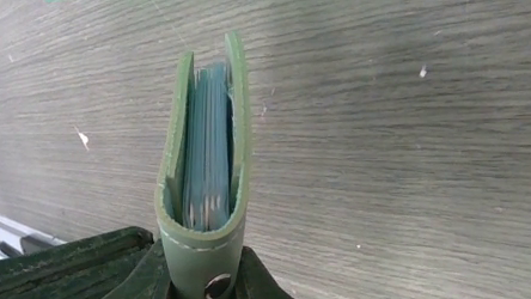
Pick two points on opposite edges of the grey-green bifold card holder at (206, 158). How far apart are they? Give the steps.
True span ≈ 1.6 cm
Edge pixels: (161, 236), (242, 240)
Span in the image = √((242 - 161)² + (240 - 236)²) = 81 px
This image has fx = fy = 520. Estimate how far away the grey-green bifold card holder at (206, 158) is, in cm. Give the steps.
Depth = focal length × true span / span in the image = 520 × 1.6 / 81 = 10.3 cm
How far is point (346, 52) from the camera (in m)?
0.191
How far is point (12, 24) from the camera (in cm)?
41.4
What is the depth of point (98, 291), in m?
0.144
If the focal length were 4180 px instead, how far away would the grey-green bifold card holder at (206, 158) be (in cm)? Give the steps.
Depth = focal length × true span / span in the image = 4180 × 1.6 / 81 = 82.6 cm
